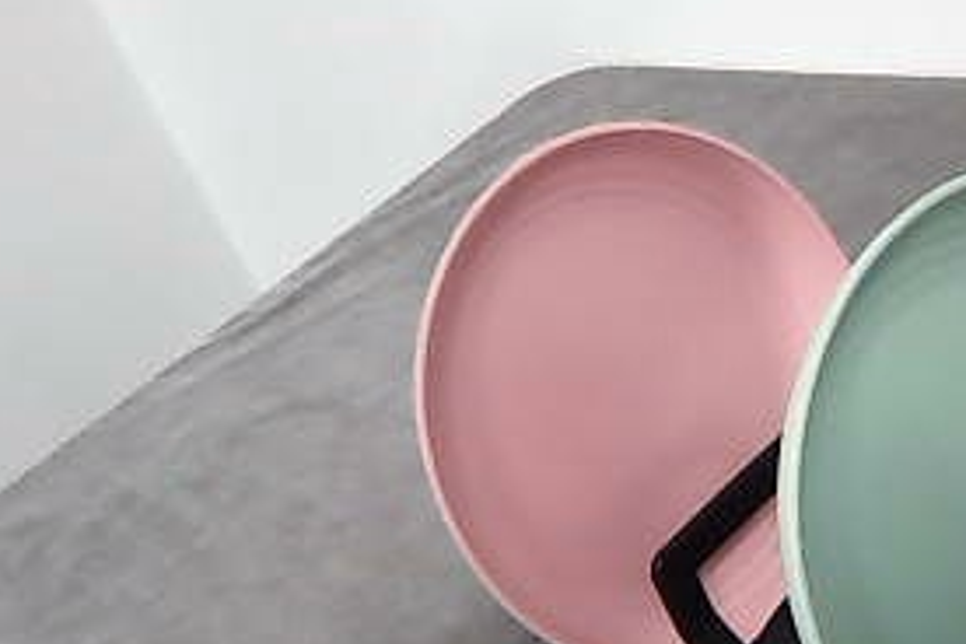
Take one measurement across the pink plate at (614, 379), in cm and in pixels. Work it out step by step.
Physical span ~ 19.2 cm
Edges: (512, 614), (691, 132)
Span in pixels = sqrt((691 - 512)**2 + (614 - 132)**2) = 514 px
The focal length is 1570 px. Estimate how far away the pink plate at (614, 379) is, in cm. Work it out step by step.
Distance = focal length * physical span / span in pixels = 1570 * 19.2 / 514 = 58.6 cm
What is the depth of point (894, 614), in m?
0.438
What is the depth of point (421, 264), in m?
0.977
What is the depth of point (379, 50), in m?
1.317
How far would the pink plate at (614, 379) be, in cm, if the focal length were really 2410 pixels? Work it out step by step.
Distance = focal length * physical span / span in pixels = 2410 * 19.2 / 514 = 90.0 cm
